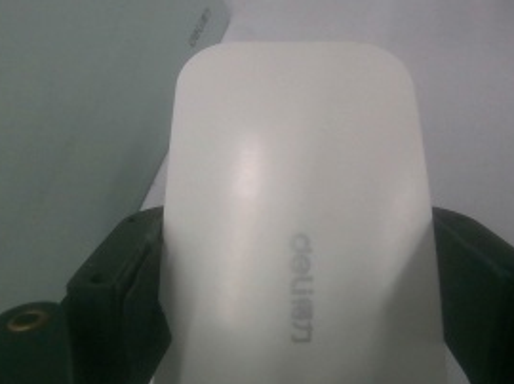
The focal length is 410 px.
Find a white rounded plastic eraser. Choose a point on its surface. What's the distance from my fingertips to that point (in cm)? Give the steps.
Where the fingertips would meet: pixel (288, 236), depth ≈ 11.4 cm
White rounded plastic eraser: pixel (299, 289), depth ≈ 8.1 cm
Ahead = object depth − fingertip depth = 8.1 − 11.4 = -3.3 cm
Right of the fingertips ≈ -0.1 cm
Down from the fingertips ≈ 0.8 cm
Total distance = √(ahead² + right² + down²) = √((-3.3)² + (-0.1)² + 0.8²) = 3.4 cm
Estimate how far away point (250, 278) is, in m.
0.082
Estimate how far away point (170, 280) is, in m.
0.084
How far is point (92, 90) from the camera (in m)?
0.137
